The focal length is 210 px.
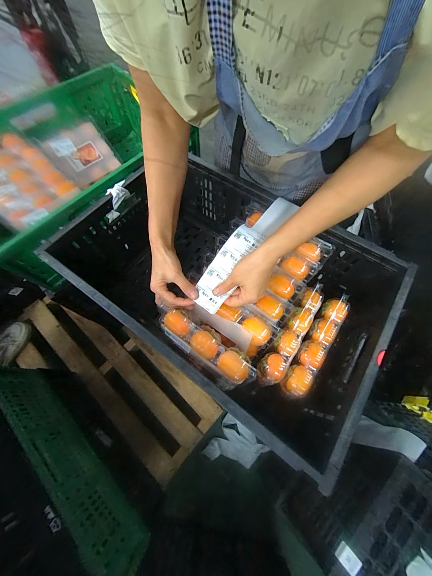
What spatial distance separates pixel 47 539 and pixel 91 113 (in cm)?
108.7

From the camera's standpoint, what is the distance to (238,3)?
18.1cm

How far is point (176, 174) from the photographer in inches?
14.63

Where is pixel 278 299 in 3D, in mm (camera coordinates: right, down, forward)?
(123, 23, 419)

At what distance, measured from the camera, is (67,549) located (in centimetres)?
39.5

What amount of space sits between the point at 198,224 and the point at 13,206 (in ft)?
1.55

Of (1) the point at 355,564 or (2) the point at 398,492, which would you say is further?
(2) the point at 398,492

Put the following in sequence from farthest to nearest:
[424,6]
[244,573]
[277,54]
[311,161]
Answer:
[244,573], [311,161], [277,54], [424,6]

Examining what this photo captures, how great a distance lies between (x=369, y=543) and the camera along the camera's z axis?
0.43 meters

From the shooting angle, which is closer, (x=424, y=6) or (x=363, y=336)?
(x=424, y=6)

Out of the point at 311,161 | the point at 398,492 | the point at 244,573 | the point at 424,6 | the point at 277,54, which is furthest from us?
the point at 244,573

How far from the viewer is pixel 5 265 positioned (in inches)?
18.40

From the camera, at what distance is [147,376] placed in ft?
2.98

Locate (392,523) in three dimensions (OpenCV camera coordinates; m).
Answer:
(0.371, 0.494, 0.451)

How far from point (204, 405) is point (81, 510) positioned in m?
0.48

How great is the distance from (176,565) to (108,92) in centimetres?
158.3

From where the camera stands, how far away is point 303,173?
1.301 feet

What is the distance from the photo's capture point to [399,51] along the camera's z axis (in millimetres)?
175

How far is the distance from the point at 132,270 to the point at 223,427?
76.3cm

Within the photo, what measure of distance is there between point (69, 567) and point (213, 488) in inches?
24.89

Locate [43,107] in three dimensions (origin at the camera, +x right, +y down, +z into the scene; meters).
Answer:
(-0.505, -0.528, 0.628)

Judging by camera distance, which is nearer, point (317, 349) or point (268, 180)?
point (317, 349)

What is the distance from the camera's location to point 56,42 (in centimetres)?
145.0
